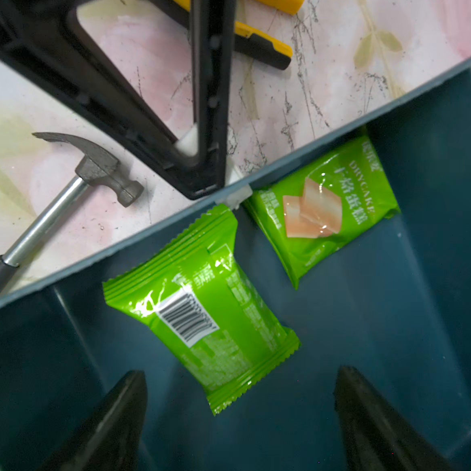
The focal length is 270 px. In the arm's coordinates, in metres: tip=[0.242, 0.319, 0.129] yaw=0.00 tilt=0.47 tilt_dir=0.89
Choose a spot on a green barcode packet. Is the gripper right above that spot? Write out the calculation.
Green barcode packet: pixel (202, 310)
Spot straight below the gripper: (225, 353)
Error right in the image ≈ -0.010 m
Error up in the image ≈ 0.021 m
Image right, in the arm's axes = (cos(yaw), sin(yaw)) = (cos(0.00), sin(0.00)) = (1.000, 0.000)
Image up, in the arm's axes = (-sin(yaw), cos(yaw)) = (0.000, 1.000)
Move = error right × image right + error up × image up = -0.010 × (1.000, 0.000) + 0.021 × (0.000, 1.000) = (-0.010, 0.021) m
Goal = tip + move = (0.242, 0.319) + (-0.010, 0.021) = (0.232, 0.340) m
Length of the move = √((-0.010)² + 0.021²) = 0.023 m
Lined up (within 0.02 m)? 0.023 ≥ 0.02, so no
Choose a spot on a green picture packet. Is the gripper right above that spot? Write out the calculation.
Green picture packet: pixel (321, 210)
Spot straight below the gripper: (225, 353)
Error right in the image ≈ 0.049 m
Error up in the image ≈ 0.055 m
Image right, in the arm's axes = (cos(yaw), sin(yaw)) = (cos(0.00), sin(0.00)) = (1.000, 0.000)
Image up, in the arm's axes = (-sin(yaw), cos(yaw)) = (0.000, 1.000)
Move = error right × image right + error up × image up = 0.049 × (1.000, 0.000) + 0.055 × (0.000, 1.000) = (0.049, 0.055) m
Goal = tip + move = (0.242, 0.319) + (0.049, 0.055) = (0.291, 0.374) m
Length of the move = √(0.049² + 0.055²) = 0.074 m
Lined up (within 0.02 m)? 0.074 ≥ 0.02, so no
